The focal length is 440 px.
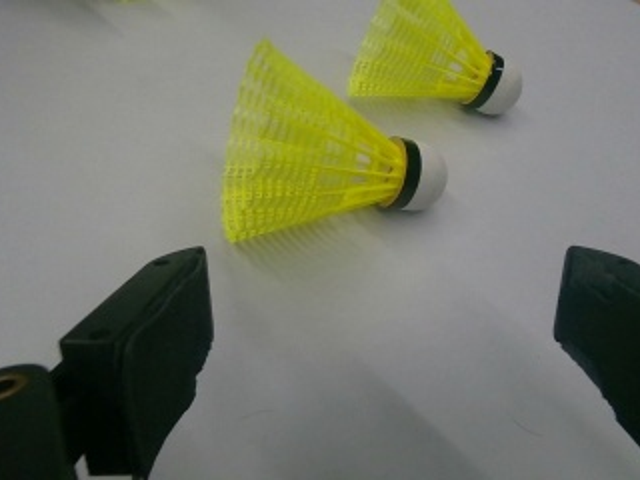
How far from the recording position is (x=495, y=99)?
20.4 cm

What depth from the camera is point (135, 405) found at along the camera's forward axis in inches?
2.52

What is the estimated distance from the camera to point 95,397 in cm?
6.3

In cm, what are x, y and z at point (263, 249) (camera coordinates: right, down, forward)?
(-2.0, 0.3, 15.6)

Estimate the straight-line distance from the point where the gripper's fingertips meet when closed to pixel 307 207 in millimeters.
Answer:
40

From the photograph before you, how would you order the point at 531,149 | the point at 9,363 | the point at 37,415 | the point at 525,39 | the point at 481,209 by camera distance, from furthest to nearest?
the point at 525,39 > the point at 531,149 > the point at 481,209 > the point at 9,363 > the point at 37,415

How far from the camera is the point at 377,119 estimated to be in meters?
0.208

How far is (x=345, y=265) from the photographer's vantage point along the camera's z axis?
0.511ft

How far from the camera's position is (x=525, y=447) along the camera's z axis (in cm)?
12.3

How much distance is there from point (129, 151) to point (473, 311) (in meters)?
0.147

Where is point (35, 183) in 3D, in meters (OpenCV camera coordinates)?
(-0.104, -0.021, 0.165)

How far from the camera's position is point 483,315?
0.487 ft

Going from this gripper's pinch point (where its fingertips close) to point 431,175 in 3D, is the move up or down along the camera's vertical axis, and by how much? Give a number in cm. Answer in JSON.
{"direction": "up", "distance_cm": 3.0}

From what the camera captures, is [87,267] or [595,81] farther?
[595,81]

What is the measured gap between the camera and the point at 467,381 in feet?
0.438

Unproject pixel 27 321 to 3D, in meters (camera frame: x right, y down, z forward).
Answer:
(-0.087, 0.024, 0.134)

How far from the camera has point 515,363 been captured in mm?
139

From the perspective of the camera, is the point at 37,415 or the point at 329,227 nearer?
the point at 37,415

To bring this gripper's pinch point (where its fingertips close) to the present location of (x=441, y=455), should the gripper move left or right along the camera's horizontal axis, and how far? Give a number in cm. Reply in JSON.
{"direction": "right", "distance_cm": 1.9}

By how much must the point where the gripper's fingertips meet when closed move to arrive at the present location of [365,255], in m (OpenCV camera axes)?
(0.001, -0.001, 0.048)

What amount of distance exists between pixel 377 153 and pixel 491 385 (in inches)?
3.32

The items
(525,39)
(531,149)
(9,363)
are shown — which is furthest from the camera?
(525,39)

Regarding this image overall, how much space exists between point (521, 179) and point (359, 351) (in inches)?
4.58

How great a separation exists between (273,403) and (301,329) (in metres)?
0.024

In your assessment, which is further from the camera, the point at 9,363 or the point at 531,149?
the point at 531,149

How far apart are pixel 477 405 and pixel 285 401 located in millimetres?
58

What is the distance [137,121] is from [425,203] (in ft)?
0.416
